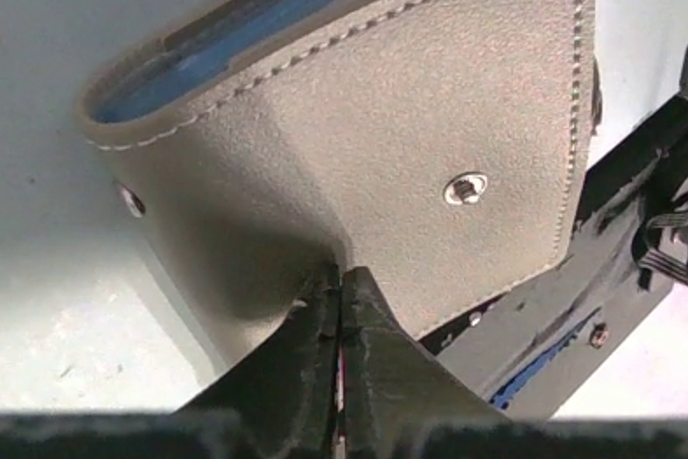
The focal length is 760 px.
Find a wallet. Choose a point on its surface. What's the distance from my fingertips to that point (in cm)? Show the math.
Where the fingertips would meet: pixel (340, 285), depth ≈ 14.9 cm
Wallet: pixel (345, 125), depth ≈ 11.8 cm
Forward = object depth − fingertip depth = 11.8 − 14.9 = -3.1 cm
Right of the fingertips ≈ 0.1 cm
Down from the fingertips ≈ -2.9 cm
Total distance = √(forward² + right² + down²) = √((-3.1)² + 0.1² + (-2.9)²) = 4.2 cm
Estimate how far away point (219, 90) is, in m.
0.102
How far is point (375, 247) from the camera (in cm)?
14.4
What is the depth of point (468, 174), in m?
0.140
